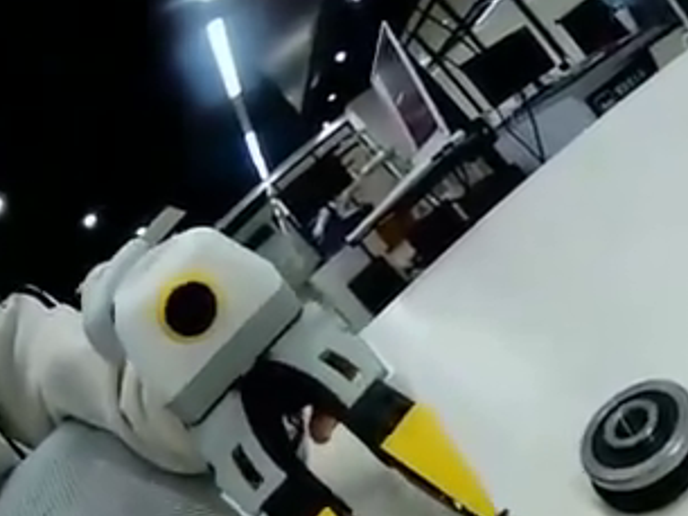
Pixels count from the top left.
(1) How far is point (344, 379) from where the picture was taken?
Options: 35.6 cm | 17.7 cm
Solution: 17.7 cm
(2) Please tell me whether point (260, 3) or point (447, 512) is farther from the camera.
Options: point (447, 512) | point (260, 3)
Solution: point (260, 3)
(3) For this image, determine the depth of point (204, 276).
Options: 121.7 cm | 18.5 cm | 64.9 cm | 34.6 cm
Solution: 18.5 cm
(4) Camera-to-point (80, 467) range?
Options: 12.4 cm | 26.1 cm
Solution: 26.1 cm
